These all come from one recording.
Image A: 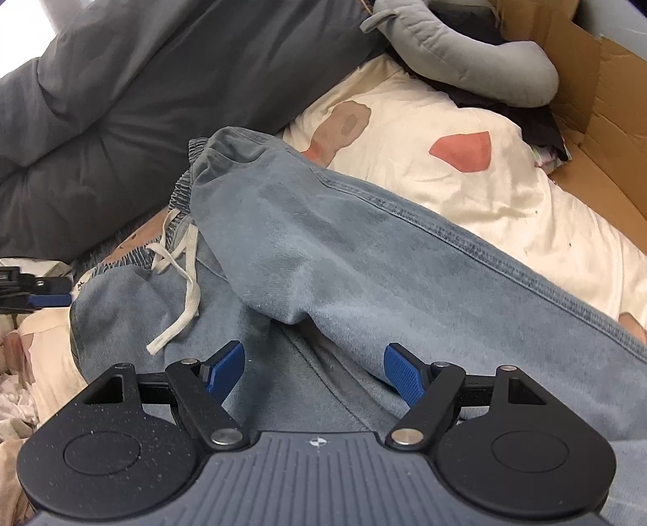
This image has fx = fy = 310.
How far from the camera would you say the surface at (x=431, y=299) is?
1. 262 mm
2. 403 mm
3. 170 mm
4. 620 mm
1.
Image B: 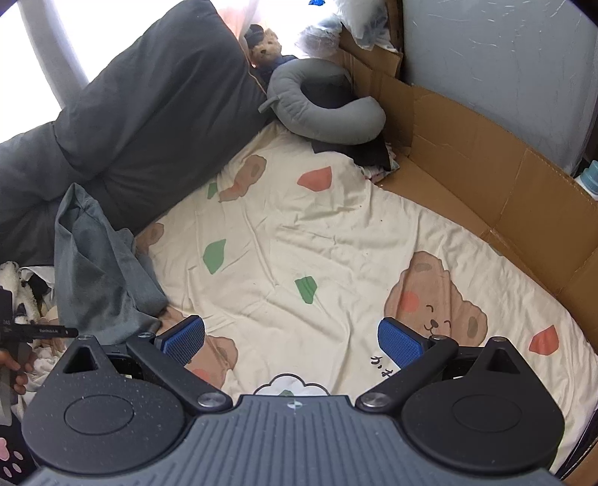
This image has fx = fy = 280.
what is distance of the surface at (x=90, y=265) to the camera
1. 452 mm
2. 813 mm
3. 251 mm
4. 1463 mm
1.
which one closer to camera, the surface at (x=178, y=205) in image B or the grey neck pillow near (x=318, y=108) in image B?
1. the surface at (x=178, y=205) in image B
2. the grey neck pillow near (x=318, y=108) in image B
2.
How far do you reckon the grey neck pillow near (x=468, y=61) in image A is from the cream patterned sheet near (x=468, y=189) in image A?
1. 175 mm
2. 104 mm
1.
